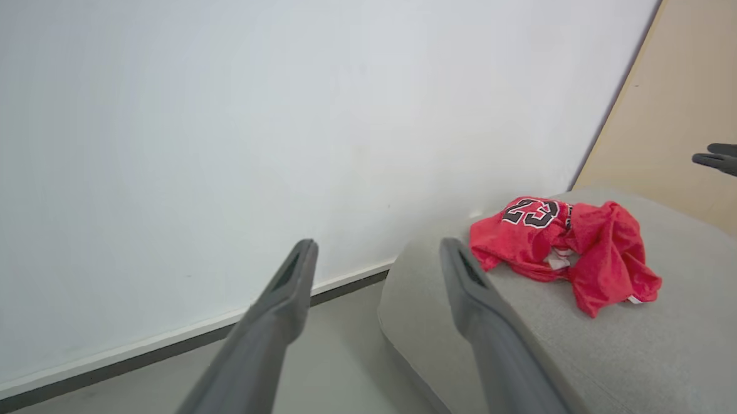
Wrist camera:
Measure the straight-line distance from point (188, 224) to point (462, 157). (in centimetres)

around 74.3 cm

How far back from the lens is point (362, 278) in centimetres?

around 89.0 cm

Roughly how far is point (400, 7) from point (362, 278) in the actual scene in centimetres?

around 66.5 cm

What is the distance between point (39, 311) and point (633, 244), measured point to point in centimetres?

around 89.7 cm

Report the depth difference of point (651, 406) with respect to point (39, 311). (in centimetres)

around -11.3 cm

